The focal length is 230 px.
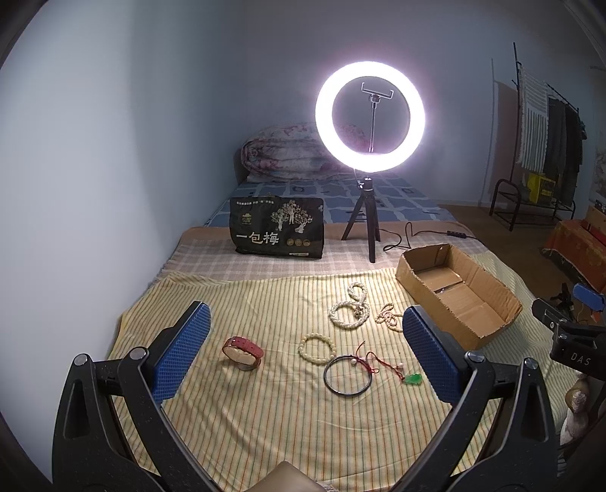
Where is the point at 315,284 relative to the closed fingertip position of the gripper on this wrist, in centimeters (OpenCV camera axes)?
(2.6, 6.1, 35.8)

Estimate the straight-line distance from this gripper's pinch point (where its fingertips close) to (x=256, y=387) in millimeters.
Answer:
242

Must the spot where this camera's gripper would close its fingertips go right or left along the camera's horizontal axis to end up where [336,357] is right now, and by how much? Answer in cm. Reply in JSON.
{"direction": "right", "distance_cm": 5.0}

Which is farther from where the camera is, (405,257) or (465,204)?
(465,204)

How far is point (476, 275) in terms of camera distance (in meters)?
0.414

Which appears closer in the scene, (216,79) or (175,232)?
(175,232)

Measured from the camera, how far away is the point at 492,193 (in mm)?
1780

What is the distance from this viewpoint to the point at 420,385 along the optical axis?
26.3 cm

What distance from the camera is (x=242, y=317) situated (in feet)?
1.317

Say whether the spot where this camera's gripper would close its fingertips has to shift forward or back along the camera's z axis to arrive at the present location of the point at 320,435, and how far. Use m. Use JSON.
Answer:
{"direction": "forward", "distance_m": 0.085}

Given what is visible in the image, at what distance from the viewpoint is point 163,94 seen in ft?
1.537

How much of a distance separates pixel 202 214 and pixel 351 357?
723 mm

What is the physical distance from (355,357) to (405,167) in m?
1.802

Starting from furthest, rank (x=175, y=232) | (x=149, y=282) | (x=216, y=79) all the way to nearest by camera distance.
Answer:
(x=216, y=79), (x=175, y=232), (x=149, y=282)

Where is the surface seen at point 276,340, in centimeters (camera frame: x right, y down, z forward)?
(-4.5, 16.8, 35.9)

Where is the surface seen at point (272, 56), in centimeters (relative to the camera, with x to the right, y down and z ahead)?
(-21.8, -126.2, 124.0)

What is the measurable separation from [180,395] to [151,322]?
173 mm

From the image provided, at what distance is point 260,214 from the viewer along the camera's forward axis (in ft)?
1.847

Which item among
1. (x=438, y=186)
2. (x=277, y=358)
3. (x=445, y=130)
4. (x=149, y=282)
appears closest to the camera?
(x=277, y=358)

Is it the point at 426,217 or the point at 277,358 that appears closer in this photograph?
the point at 277,358

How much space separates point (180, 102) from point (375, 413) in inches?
35.14

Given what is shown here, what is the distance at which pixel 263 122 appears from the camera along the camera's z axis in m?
1.465

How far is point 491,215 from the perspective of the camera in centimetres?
165.4

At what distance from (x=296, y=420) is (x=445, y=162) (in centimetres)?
212.9

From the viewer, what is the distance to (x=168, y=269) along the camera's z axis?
20.59 inches

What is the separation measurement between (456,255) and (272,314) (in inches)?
17.42

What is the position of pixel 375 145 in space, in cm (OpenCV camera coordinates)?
(16.4, -21.4, 48.9)
